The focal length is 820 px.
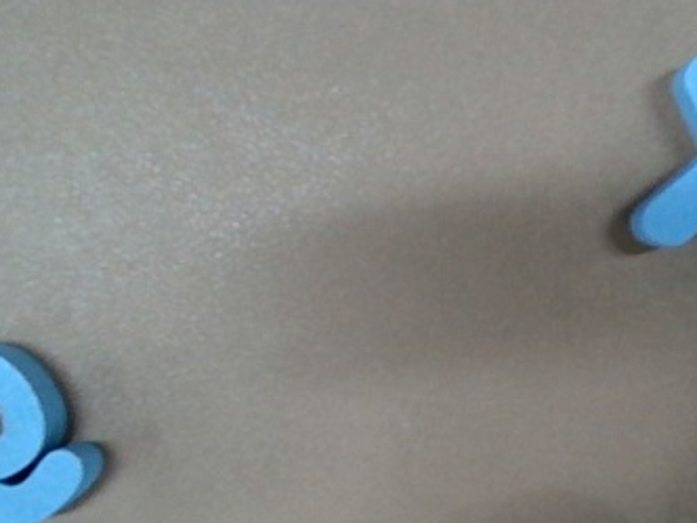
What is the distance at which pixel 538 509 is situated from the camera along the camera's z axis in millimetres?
139

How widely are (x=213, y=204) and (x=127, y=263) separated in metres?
0.018

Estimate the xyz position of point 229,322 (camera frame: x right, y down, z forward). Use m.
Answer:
(-0.020, 0.011, 0.146)

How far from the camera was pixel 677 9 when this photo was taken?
0.133m

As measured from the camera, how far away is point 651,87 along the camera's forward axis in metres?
0.134

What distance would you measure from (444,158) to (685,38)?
4.5 centimetres

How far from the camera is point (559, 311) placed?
137 millimetres

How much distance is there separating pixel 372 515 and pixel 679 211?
0.245ft

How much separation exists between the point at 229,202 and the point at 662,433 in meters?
0.085

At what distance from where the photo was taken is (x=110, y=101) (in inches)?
5.82

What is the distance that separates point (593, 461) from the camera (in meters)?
0.137

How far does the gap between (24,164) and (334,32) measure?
0.191ft

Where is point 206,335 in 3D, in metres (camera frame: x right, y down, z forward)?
(-0.024, 0.013, 0.147)

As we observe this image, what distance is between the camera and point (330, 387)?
0.144 m

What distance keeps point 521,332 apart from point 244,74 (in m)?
0.064

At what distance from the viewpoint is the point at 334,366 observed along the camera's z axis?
143 millimetres

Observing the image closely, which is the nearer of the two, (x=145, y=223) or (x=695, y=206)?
(x=695, y=206)

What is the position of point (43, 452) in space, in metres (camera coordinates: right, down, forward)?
(-0.052, 0.033, 0.146)

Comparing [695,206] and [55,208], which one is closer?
[695,206]

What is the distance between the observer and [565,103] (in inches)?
5.37
